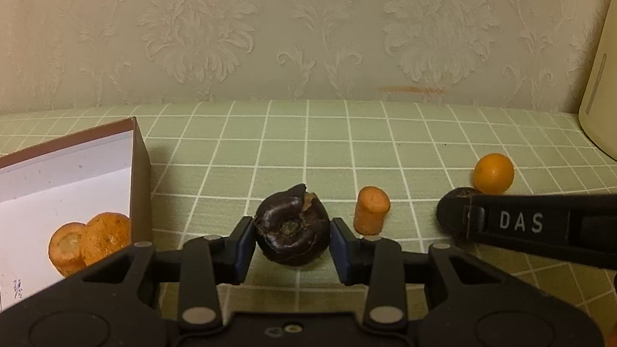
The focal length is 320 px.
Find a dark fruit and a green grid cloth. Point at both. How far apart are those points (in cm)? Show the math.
Dark fruit: at (291, 221), depth ~ 14.3 cm
Green grid cloth: at (219, 157), depth ~ 24.9 cm
Difference across the image ~ 6.4 cm
Depth difference = 24.9 - 14.3 = 10.6 cm
Straight-line distance = sqrt(difference across the image**2 + depth difference**2) = sqrt(6.4**2 + 10.6**2) = 12.4 cm
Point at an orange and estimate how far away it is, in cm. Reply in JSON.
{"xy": [494, 170], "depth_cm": 19.1}
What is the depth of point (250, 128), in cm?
27.9
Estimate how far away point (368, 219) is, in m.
0.18
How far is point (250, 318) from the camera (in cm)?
6.1
